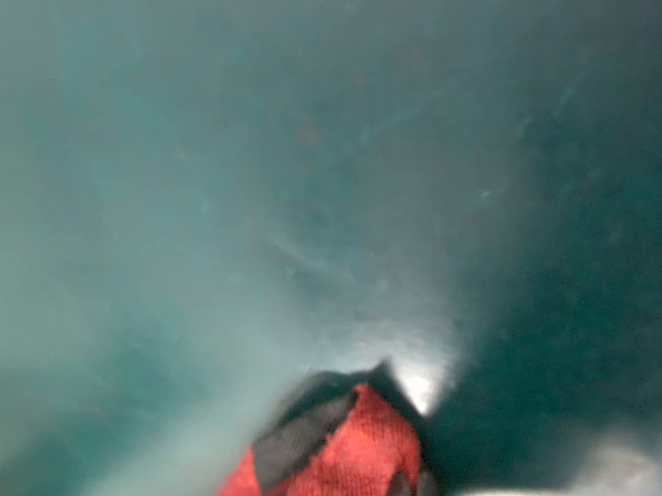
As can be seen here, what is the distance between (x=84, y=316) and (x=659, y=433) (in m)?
0.169

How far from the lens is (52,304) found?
155mm

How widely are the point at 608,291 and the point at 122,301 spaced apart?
0.447ft

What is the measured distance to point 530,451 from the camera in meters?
0.077

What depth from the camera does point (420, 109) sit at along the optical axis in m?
0.074

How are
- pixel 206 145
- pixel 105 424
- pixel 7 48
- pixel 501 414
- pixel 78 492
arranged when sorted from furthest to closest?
pixel 78 492, pixel 105 424, pixel 7 48, pixel 206 145, pixel 501 414

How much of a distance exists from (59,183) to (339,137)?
0.097 metres

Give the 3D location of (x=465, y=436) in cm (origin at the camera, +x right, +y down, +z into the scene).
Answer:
(3.2, 4.2, 8.4)

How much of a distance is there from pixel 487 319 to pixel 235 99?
7.3 cm

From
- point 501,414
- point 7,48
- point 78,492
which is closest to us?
point 501,414

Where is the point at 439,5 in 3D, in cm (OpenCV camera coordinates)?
(2.0, -4.0, 6.8)

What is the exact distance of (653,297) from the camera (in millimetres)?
59

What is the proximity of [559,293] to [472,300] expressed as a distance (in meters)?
0.017

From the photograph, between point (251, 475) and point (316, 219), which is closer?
point (316, 219)

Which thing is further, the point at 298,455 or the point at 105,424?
the point at 105,424

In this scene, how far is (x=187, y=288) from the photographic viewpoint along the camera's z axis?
0.391ft

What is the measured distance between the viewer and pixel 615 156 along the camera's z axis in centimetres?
5.8

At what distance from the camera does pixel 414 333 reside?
85 mm

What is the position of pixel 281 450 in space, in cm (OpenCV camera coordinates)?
(-1.3, 5.3, 10.8)

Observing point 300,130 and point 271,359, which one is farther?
point 271,359

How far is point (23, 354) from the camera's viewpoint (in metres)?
0.176

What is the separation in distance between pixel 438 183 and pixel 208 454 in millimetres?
115

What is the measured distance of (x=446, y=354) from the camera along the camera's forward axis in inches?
3.24
